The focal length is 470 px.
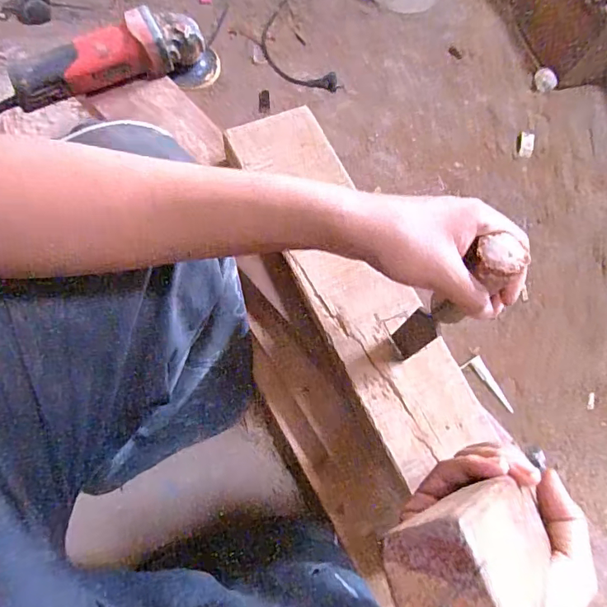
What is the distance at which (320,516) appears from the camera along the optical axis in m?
0.66

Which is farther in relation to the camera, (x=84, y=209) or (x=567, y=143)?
(x=567, y=143)

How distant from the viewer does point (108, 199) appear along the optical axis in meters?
0.28

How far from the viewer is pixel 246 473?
0.70 meters

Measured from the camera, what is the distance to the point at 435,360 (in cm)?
53.4

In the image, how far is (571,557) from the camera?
0.24 m

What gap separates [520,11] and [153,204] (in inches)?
37.97

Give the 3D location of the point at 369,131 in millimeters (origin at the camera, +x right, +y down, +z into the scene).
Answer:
(128, -335, 920)

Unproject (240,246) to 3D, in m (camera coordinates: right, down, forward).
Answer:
(-0.040, -0.037, 0.304)

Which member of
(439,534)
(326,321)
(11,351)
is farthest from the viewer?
(326,321)

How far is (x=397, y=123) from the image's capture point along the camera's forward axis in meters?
0.92

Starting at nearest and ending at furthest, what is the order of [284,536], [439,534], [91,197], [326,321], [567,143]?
[439,534], [91,197], [326,321], [284,536], [567,143]

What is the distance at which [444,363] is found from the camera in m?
0.53

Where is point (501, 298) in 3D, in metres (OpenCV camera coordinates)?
(0.142, -0.004, 0.334)

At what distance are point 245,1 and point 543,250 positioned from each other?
779 millimetres

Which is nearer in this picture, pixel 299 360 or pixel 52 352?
pixel 52 352

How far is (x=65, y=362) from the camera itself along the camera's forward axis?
1.172 feet

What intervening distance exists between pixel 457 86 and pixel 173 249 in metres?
0.84

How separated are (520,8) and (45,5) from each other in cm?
94.7

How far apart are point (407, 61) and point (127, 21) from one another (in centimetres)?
54.6

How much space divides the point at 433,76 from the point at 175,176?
82.2cm

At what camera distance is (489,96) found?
91.8 cm

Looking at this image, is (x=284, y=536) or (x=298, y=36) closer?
(x=284, y=536)
